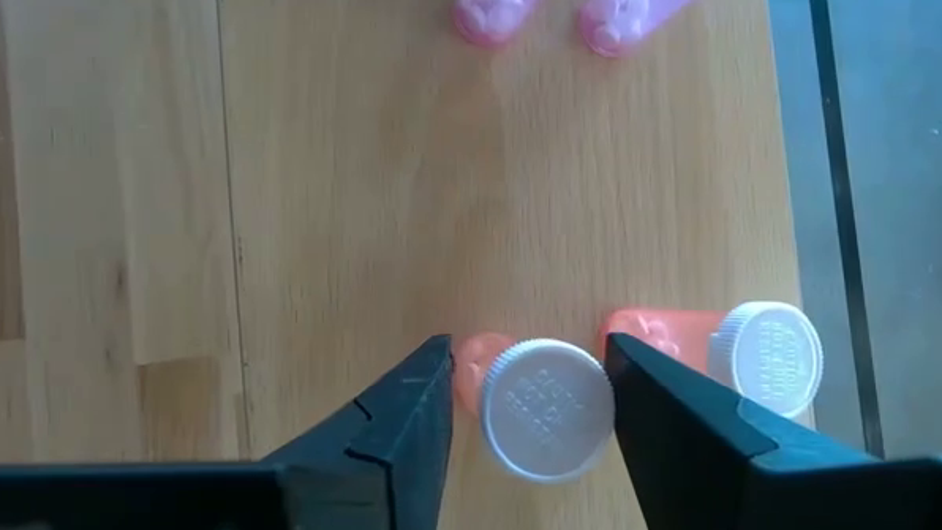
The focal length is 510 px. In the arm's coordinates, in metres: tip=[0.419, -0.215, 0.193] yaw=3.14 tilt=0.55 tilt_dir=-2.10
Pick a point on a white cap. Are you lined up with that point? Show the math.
White cap: at (547, 408)
Spot straight below the gripper: (539, 352)
Error right in the picture ~ -0.004 m
Error up in the picture ~ -0.010 m
Picture right, in the arm's axes = (cos(yaw), sin(yaw)) = (cos(3.14), sin(3.14)) = (-1.000, 0.002)
Picture up, in the arm's axes = (-sin(yaw), cos(yaw)) = (-0.002, -1.000)
Move = error right * picture right + error up * picture up = -0.004 * (-1.000, 0.002) + (-0.010) * (-0.002, -1.000) = (0.004, 0.010) m
Goal = tip + move = (0.419, -0.215) + (0.004, 0.010) = (0.423, -0.205) m
Distance to move = sqrt(0.004**2 + 0.010**2) = 0.011 m
Lined up (within 0.02 m)? 0.011 < 0.02, so yes
